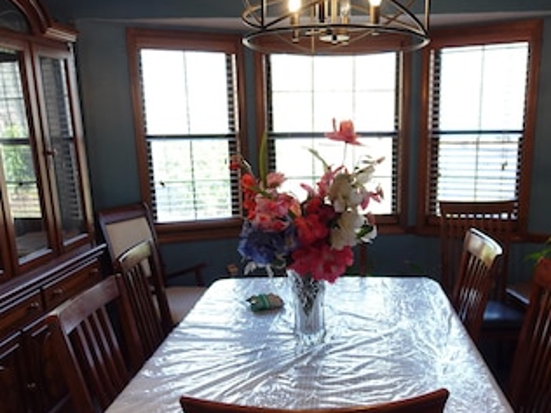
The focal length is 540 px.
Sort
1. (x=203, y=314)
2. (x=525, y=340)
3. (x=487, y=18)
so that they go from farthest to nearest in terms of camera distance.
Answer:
(x=487, y=18), (x=203, y=314), (x=525, y=340)

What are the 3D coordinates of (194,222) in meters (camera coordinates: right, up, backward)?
(-0.54, -0.12, -3.70)

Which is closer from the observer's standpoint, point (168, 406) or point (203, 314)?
point (168, 406)

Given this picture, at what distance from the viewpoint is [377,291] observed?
2.26 metres

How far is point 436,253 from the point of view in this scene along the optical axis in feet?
11.7

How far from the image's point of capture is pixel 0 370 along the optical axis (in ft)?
7.35

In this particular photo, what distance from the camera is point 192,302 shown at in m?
3.11

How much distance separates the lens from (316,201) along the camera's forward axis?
1564 millimetres

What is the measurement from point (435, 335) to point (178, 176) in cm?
236

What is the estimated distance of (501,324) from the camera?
2.78 metres

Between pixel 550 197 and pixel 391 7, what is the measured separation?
1.55 metres

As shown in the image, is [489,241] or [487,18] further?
[487,18]

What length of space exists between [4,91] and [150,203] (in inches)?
49.3

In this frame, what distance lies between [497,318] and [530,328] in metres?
1.18

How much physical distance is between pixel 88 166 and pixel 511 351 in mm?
2827

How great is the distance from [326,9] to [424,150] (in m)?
2.05

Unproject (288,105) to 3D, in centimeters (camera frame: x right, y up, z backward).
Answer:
(10, 66, -369)

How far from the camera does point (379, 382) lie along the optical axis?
56.9 inches

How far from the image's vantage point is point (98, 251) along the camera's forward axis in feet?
10.2

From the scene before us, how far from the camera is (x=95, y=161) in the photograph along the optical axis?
3.50 meters

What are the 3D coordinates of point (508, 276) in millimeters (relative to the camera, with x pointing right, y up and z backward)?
(1504, -452, -3308)

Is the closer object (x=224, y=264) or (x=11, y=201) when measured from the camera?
(x=11, y=201)

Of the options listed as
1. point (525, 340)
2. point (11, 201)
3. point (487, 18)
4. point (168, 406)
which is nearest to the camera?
point (168, 406)
